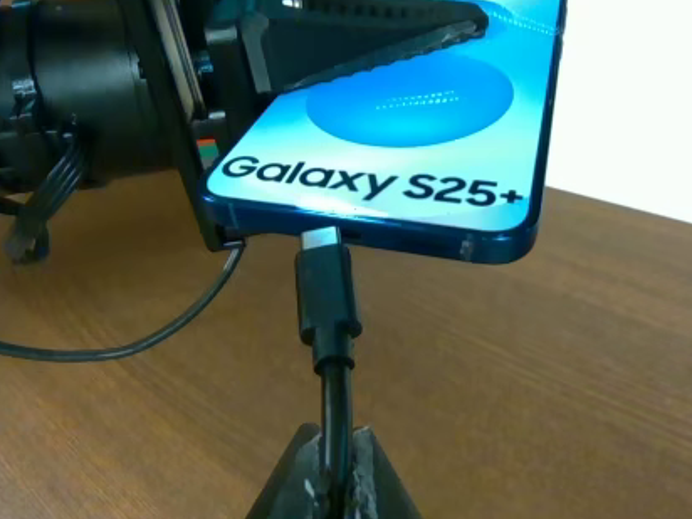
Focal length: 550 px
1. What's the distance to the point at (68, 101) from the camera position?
15.2 cm
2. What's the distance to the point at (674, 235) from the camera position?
50.9 cm
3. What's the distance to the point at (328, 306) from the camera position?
9.4 cm
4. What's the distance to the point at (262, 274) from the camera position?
54.7 cm
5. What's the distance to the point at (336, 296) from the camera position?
9.5 cm
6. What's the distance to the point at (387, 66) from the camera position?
15.8 cm
